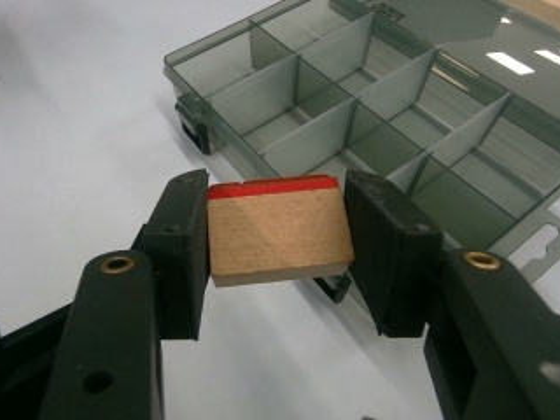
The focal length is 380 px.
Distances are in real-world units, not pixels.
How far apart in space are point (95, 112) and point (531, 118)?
0.262 metres

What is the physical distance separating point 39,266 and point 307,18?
0.766 ft

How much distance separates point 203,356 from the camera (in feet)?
0.566

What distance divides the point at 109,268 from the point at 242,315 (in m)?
0.122

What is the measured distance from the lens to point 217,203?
9.6cm

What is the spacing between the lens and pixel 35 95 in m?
0.266

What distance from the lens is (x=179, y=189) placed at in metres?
0.090

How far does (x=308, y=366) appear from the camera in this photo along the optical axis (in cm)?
17.1

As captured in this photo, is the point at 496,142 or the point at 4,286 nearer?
the point at 4,286

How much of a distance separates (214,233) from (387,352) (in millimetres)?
120

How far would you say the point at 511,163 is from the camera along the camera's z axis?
22.8 cm

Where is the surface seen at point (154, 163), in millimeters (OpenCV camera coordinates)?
(-78, -29, 232)

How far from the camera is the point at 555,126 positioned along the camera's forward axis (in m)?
0.196

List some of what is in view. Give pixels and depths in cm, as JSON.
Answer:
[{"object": "small wooden block", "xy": [277, 238], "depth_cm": 9.4}]

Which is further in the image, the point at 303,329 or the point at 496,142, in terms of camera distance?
the point at 496,142

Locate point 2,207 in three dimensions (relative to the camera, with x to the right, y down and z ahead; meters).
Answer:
(-0.166, -0.002, 0.214)

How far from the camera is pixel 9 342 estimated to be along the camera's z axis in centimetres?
5.8

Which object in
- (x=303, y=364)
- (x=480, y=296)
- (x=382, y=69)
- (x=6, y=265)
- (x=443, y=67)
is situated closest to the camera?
(x=480, y=296)
